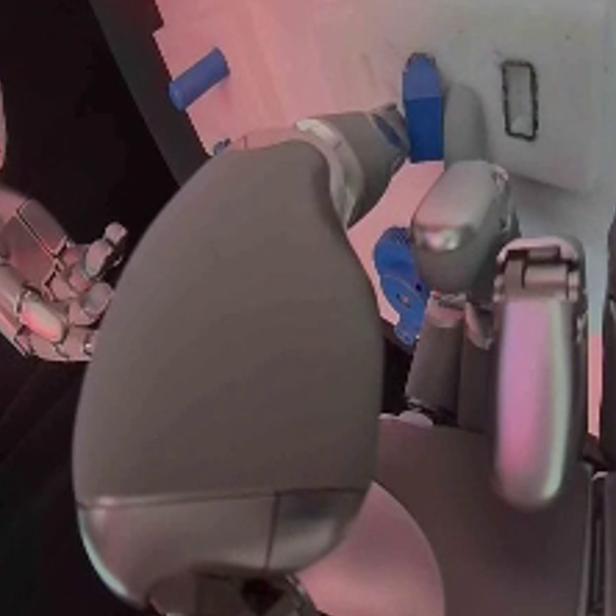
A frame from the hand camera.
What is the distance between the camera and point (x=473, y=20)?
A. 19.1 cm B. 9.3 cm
B.
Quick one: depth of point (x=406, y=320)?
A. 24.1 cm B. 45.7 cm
A.
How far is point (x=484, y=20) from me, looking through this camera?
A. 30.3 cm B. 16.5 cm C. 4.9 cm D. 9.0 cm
D.
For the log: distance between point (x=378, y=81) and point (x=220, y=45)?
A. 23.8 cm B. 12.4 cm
B.
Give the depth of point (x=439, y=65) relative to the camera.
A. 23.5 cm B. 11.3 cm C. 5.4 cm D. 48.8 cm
B.
